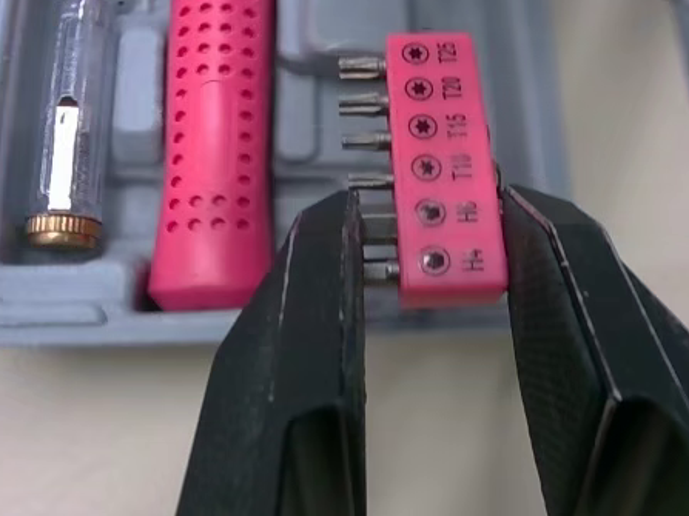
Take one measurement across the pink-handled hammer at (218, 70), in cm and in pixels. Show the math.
Physical size ≈ 2.1 cm
Endpoints: (166, 67), (272, 75)
Size in pixels = √((272 - 166)² + (75 - 67)²) = 106 px
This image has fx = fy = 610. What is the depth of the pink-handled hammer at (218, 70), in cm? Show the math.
Distance = focal length · physical size / size in pixels = 610 · 2.1 / 106 = 12.1 cm
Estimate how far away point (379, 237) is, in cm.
9.6
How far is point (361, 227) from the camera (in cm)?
9.1
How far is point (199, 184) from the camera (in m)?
0.11
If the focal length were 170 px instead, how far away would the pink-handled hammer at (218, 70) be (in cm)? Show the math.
Distance = focal length · physical size / size in pixels = 170 · 2.1 / 106 = 3.4 cm
